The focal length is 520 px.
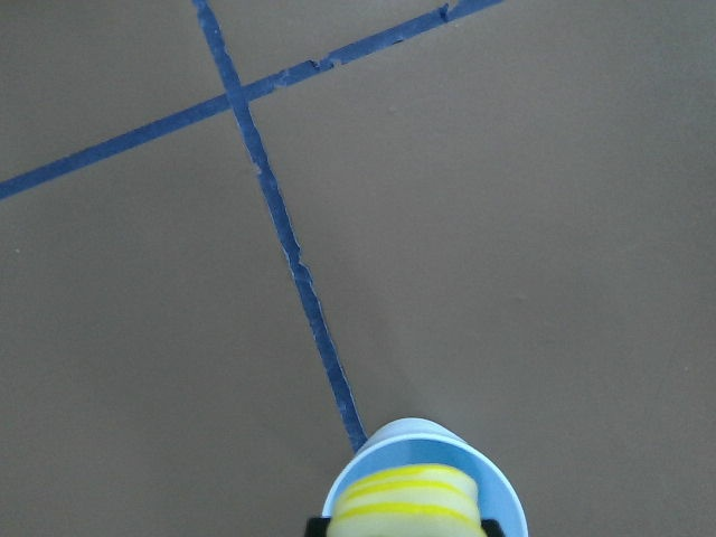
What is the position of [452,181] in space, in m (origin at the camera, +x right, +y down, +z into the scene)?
(0.052, -0.047, 0.287)

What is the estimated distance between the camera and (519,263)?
0.281m

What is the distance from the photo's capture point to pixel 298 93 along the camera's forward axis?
0.297 metres

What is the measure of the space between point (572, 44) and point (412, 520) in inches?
10.57

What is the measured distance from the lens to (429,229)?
0.286 meters

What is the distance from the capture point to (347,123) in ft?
0.963

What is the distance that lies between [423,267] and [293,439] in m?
0.117

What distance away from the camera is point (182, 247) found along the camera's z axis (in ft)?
0.965

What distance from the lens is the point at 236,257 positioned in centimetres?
29.2

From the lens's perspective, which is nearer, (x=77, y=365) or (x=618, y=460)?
(x=618, y=460)

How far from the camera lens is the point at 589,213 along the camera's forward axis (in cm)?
28.1

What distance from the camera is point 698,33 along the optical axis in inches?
11.19

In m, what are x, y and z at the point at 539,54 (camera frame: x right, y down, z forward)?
(0.101, -0.119, 0.289)

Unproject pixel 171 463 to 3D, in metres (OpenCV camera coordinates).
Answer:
(-0.104, 0.109, 0.285)

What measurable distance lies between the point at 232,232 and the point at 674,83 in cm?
25.8

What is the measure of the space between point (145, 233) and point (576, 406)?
0.838 feet

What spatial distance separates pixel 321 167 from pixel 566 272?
0.146 metres

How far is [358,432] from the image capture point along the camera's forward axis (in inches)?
11.01

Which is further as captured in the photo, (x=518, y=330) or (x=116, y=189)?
(x=116, y=189)

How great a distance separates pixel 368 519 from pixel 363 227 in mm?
179
